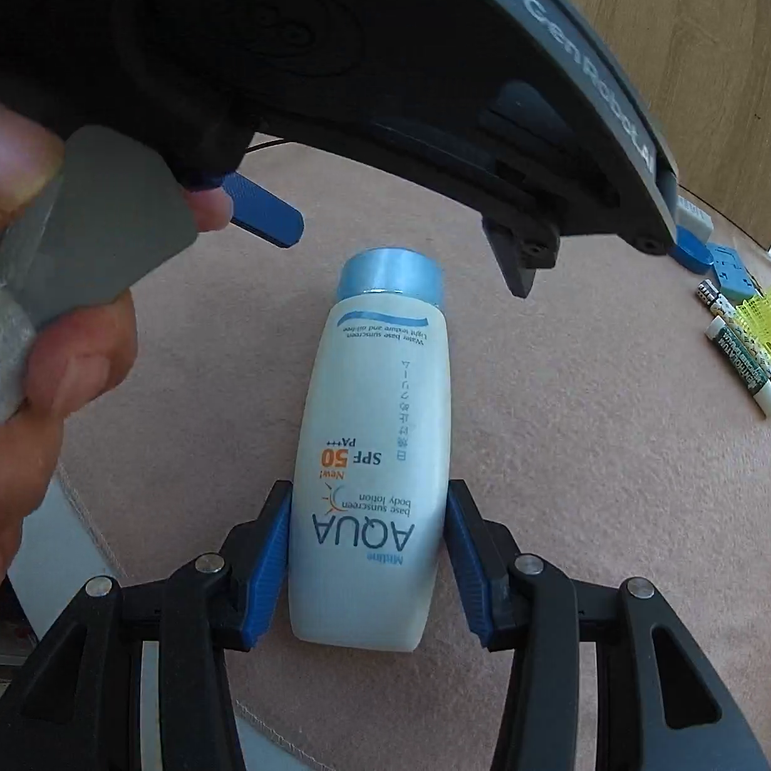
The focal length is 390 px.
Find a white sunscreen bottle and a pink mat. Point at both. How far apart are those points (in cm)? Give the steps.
White sunscreen bottle: at (379, 427), depth ≈ 11.0 cm
Pink mat: at (585, 458), depth ≈ 13.3 cm
Offset in the image plane ≈ 8.4 cm
Depth offset = 13.3 - 11.0 = 2.3 cm
Straight-line distance = √(offset in the image plane² + depth offset²) = √(8.4² + 2.3²) = 8.7 cm
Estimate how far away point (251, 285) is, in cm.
18.6
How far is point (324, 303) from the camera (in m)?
0.178
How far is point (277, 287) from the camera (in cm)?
18.5
